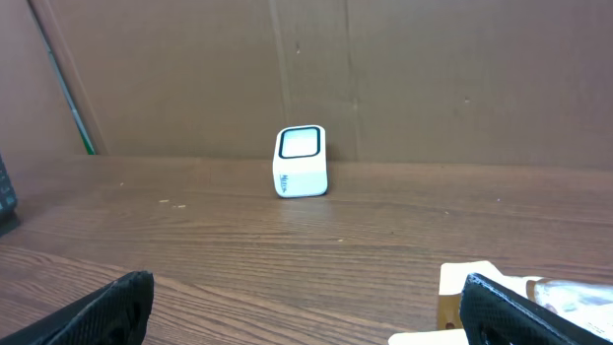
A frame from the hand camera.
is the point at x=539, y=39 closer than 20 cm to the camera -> No.
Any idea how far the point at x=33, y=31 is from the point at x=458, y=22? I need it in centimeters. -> 110.3 cm.
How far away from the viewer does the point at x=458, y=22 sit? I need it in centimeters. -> 49.7 cm.
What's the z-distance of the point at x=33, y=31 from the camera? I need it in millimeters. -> 897 mm.
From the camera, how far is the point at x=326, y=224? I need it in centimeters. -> 46.5 cm.
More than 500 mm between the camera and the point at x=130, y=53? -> Yes.
